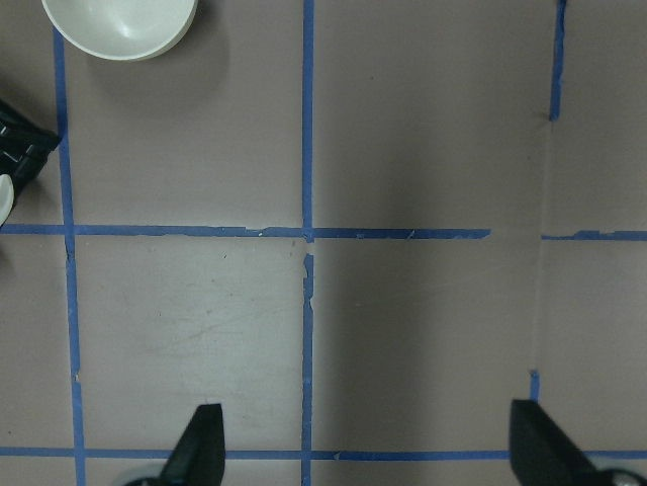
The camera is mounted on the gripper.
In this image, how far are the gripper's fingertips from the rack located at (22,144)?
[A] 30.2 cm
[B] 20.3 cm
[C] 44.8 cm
[C] 44.8 cm
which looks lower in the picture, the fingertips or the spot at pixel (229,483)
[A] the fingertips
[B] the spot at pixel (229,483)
[B] the spot at pixel (229,483)
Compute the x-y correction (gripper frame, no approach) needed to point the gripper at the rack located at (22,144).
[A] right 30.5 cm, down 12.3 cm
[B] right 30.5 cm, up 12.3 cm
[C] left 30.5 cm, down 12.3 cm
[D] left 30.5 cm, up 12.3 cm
[D] left 30.5 cm, up 12.3 cm
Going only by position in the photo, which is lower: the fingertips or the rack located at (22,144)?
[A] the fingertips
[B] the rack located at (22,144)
[A] the fingertips
